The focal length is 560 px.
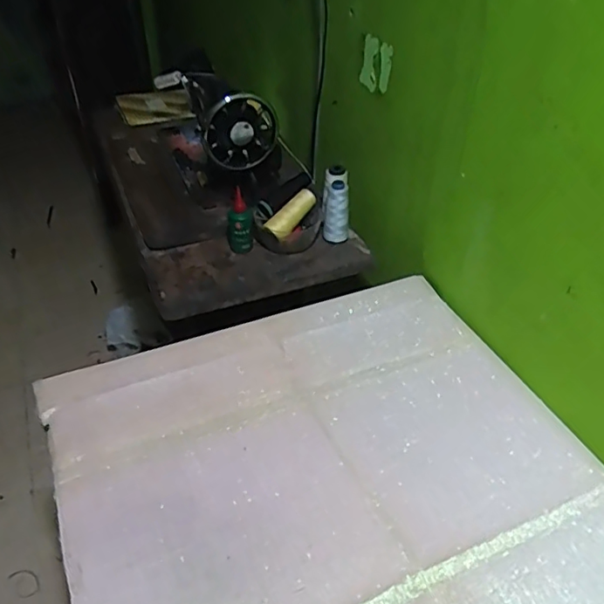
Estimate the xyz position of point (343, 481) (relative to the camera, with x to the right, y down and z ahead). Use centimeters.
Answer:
(4.9, 21.4, 67.3)

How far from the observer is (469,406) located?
0.750 metres

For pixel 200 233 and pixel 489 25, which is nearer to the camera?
pixel 489 25

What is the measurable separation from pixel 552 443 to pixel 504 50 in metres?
0.491

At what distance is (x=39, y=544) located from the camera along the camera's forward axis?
135.4 centimetres

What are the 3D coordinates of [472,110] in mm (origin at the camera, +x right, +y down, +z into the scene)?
(232, -261, 767)

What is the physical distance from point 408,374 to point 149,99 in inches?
47.14

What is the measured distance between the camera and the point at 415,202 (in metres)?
0.955

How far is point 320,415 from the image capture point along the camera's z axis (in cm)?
74.3

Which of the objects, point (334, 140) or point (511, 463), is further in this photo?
point (334, 140)

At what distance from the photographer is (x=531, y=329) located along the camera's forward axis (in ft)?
2.456

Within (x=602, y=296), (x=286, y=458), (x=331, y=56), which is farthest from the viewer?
(x=331, y=56)

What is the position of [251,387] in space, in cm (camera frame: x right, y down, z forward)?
(-6.8, 11.6, 76.8)

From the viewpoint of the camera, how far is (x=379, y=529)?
619mm

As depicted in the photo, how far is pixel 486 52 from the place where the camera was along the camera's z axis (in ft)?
2.346

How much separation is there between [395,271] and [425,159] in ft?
0.665

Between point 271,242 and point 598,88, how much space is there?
1.890 feet

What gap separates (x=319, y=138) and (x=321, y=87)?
0.100 meters

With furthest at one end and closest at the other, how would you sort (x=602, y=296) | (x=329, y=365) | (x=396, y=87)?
1. (x=396, y=87)
2. (x=329, y=365)
3. (x=602, y=296)

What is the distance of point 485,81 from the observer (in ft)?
2.390

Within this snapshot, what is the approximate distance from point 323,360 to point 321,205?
0.355 m

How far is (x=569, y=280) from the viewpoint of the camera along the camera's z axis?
2.171 ft
